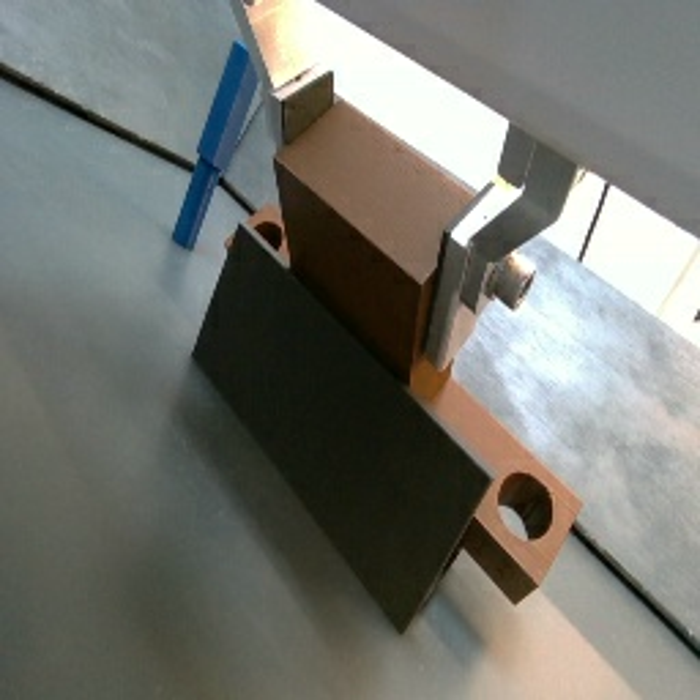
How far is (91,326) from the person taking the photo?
6.24 inches

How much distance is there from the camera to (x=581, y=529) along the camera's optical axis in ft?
1.030

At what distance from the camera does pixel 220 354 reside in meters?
0.177

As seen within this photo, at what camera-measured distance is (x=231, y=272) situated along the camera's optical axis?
0.571 ft

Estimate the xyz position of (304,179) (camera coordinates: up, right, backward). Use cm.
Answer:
(3.9, -1.1, -12.7)

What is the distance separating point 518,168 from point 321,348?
80mm

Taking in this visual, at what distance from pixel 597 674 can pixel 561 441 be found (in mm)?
178

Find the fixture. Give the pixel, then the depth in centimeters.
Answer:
(329, 452), 14.9 centimeters

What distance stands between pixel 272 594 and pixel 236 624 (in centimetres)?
1.5

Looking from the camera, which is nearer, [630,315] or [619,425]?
[619,425]

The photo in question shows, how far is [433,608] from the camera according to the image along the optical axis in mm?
154

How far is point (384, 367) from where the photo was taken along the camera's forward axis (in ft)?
0.460

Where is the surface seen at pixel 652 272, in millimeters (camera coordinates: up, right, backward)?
(66, 339, -462)

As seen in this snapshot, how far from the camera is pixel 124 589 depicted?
0.094m

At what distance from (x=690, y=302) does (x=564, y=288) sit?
0.159 metres

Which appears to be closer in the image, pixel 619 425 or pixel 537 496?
pixel 537 496

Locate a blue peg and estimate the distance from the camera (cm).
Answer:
[220, 138], 25.9 cm

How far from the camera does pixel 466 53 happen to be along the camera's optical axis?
6.5 centimetres

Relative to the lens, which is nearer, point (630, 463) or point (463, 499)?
point (463, 499)
